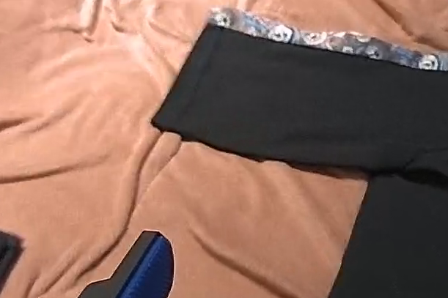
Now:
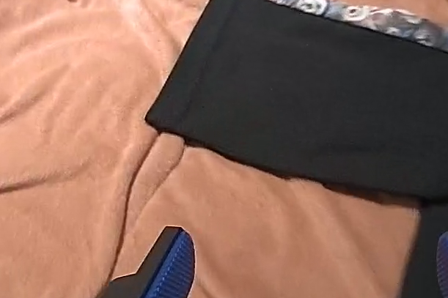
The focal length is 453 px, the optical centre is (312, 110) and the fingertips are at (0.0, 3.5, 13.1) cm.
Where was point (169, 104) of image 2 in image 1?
[168, 113]
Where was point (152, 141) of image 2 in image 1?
[156, 138]
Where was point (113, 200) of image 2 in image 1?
[127, 179]
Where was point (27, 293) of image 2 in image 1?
[60, 244]
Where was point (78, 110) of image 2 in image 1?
[99, 120]
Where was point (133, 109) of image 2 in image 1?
[141, 117]
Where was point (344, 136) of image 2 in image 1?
[304, 128]
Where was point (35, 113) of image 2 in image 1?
[65, 123]
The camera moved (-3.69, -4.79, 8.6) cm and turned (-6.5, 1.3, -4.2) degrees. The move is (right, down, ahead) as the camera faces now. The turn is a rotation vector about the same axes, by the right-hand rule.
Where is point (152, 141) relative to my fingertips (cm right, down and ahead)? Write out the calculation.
In image 1: (156, 138)
Lens distortion: small
Without the rotation = (156, 138) rotated by (6.5, -1.3, 4.2) degrees = (145, 75)
Shift in y = 75 - 141 = -66 px
Pixels from centre = 75 - 110 = -35 px
Depth = (focal length · move down - pixels from centre · move ahead) / shift = (453 · (-4.79) - (-35) · 8.6) / (-66) = (-2169.87 - (-301)) / (-66) = -1868.87 / (-66) = 28.3 cm
Right of the camera ≈ -10.5 cm
Down from the camera ≈ 2.0 cm
From the fingertips = (right, down, depth) - fingertips = (-10.5, 2.0, 28.3) - (0.0, 3.5, 13.1) = (-10.5, -1.5, 15.2) cm
Between the fingers? no
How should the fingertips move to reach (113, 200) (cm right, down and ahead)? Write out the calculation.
In image 1: (127, 179)
Lens distortion: noticeable, but triangulation still works here
Without the rotation = (127, 179) rotated by (6.5, -1.3, 4.2) degrees = (114, 113)
Shift in y = 113 - 200 = -87 px
Pixels from centre = 113 - 110 = 3 px
Depth = (focal length · move down - pixels from centre · move ahead) / shift = (453 · (-4.79) - 3 · 8.6) / (-87) = (-2169.87 - 25.8) / (-87) = -2195.67 / (-87) = 25.2 cm
Right of the camera ≈ -12.1 cm
Down from the camera ≈ 5.5 cm
From the fingertips = (right, down, depth) - fingertips = (-12.1, 5.5, 25.2) - (0.0, 3.5, 13.1) = (-12.1, 2.0, 12.1) cm
Between the fingers? no
